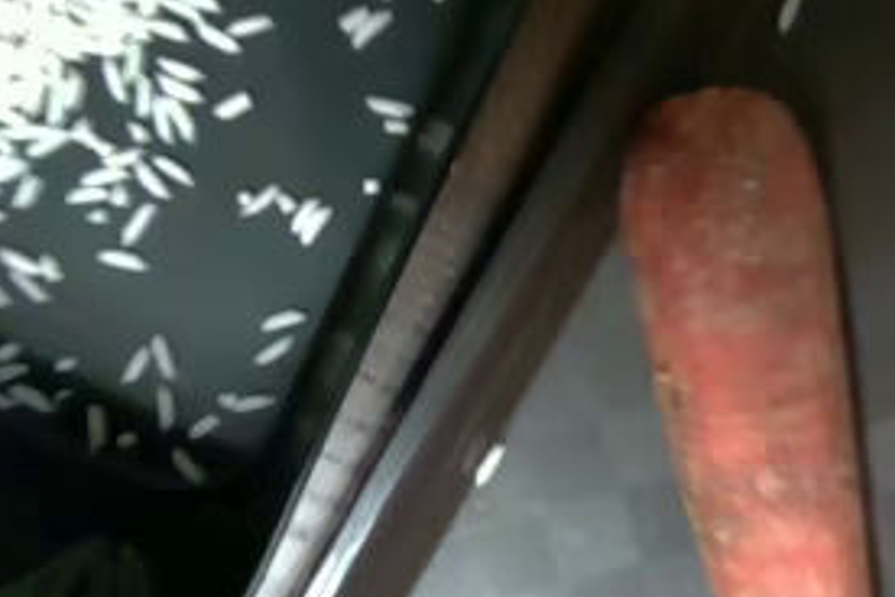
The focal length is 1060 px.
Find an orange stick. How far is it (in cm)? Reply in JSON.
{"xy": [727, 231], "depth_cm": 12.9}
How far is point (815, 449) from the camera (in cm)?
13.8
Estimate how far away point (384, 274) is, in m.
0.154
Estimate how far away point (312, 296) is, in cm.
15.7
